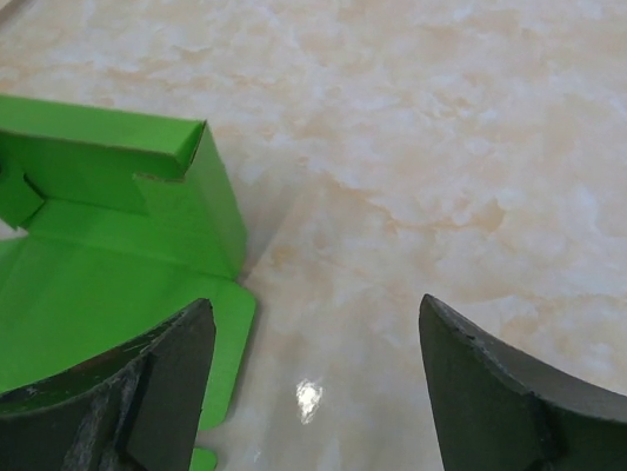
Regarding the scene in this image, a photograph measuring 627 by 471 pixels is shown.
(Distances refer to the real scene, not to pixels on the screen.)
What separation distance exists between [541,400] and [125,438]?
0.07 metres

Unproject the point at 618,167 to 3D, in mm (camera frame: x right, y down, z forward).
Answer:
(168, -37, 247)

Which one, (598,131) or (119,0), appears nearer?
(598,131)

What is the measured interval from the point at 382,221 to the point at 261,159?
0.08 meters

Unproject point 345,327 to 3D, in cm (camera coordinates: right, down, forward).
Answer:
(1.6, 4.6, 22.7)

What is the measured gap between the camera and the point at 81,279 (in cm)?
24.3

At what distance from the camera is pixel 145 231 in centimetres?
24.3

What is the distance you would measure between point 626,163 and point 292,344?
20.7cm

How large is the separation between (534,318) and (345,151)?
0.441ft

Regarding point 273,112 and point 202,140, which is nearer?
point 202,140

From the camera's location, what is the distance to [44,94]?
0.30 m

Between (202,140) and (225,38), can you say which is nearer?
(202,140)

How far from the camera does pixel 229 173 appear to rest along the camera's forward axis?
268mm

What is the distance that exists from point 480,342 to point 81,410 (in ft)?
0.26

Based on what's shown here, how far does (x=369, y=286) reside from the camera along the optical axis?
234 millimetres

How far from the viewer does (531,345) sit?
0.21 meters

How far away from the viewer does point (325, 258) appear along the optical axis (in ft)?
0.80

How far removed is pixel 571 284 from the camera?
225mm

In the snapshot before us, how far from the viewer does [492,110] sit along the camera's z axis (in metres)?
0.27

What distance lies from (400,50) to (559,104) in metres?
0.10

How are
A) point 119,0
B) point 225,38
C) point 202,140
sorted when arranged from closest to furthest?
1. point 202,140
2. point 225,38
3. point 119,0

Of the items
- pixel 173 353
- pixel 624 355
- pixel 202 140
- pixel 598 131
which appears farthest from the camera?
pixel 598 131

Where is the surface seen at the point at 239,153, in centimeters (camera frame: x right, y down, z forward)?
(-4.3, -4.8, 27.3)
